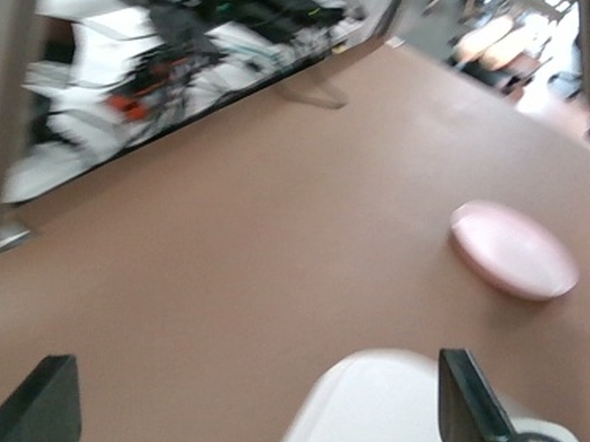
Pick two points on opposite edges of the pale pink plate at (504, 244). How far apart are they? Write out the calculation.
Physical size: about 18.0 cm
Opposite edges: (459, 209), (564, 293)
Apparent size = sqrt((564 - 459)^2 + (293 - 209)^2) = 134 px
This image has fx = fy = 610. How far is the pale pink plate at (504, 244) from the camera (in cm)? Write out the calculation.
Depth = focal length * physical size / apparent size = 610 * 18.0 / 134 = 81.9 cm
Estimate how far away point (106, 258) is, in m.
0.592
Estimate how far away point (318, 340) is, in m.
0.603
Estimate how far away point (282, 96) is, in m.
1.063
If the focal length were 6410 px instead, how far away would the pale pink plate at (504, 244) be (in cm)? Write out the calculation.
Depth = focal length * physical size / apparent size = 6410 * 18.0 / 134 = 861.0 cm
